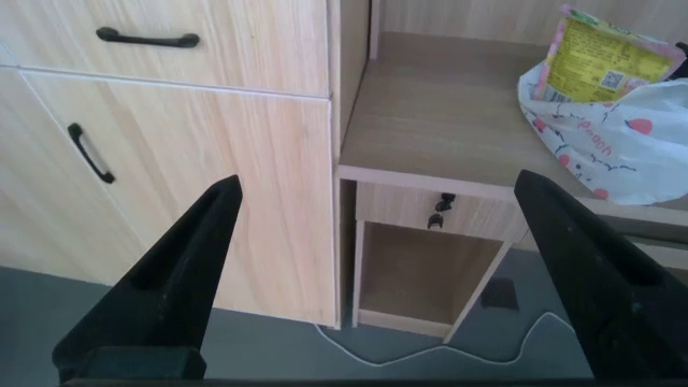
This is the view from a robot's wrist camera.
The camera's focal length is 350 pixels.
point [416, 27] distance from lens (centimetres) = 76.1
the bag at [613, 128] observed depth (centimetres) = 45.0
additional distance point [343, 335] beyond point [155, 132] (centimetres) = 49.6
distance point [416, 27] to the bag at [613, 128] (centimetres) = 46.2
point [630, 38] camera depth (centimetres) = 46.7
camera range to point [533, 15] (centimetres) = 70.7
